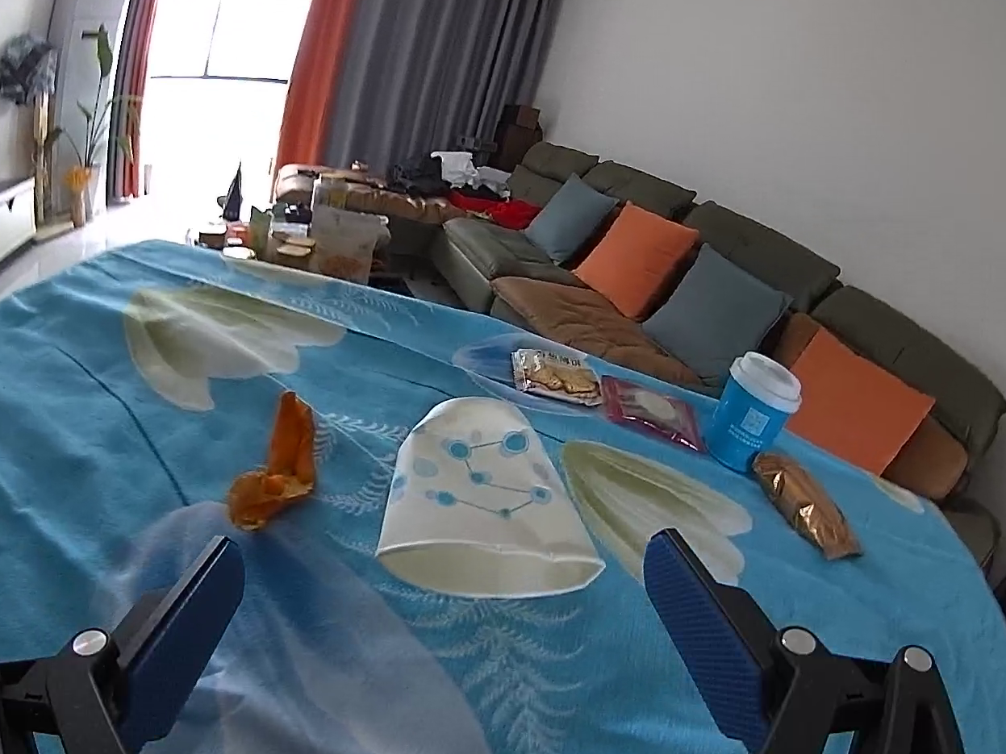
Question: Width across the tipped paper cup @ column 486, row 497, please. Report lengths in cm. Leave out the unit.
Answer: 7.8

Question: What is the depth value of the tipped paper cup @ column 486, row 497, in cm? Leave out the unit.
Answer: 19.2

